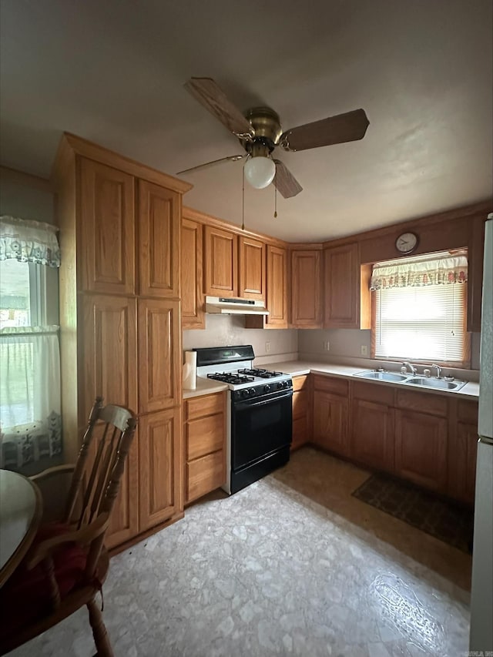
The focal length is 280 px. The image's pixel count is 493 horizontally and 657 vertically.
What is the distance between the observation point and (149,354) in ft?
5.99

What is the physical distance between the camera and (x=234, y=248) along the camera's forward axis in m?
2.82

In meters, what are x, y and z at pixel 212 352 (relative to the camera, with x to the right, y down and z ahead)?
(-0.36, 0.25, 2.90)

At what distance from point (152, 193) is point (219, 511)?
2360mm

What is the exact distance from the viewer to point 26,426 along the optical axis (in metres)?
1.77

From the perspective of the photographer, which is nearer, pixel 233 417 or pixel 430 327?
pixel 233 417

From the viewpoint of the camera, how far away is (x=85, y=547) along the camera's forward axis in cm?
123

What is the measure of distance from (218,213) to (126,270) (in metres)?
1.15

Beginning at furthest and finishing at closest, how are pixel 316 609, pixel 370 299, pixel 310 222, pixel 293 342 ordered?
1. pixel 293 342
2. pixel 370 299
3. pixel 310 222
4. pixel 316 609

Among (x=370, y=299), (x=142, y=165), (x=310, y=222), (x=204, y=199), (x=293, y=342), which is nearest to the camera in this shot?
(x=142, y=165)

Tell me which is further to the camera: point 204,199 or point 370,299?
point 370,299

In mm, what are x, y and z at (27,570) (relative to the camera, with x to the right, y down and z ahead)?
(-694, 765, 875)

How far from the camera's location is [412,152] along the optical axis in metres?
1.58

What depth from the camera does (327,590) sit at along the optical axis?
1.50 m

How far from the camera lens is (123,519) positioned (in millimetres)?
1746

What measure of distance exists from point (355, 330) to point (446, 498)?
1.83 m

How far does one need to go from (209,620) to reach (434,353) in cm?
282

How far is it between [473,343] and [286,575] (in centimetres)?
247

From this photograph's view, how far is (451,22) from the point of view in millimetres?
883

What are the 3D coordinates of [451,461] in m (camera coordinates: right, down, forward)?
(1.63, 1.06, 2.20)

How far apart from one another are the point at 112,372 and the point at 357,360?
2.77 meters

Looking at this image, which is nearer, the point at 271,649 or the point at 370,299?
the point at 271,649

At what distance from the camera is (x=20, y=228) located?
5.62ft
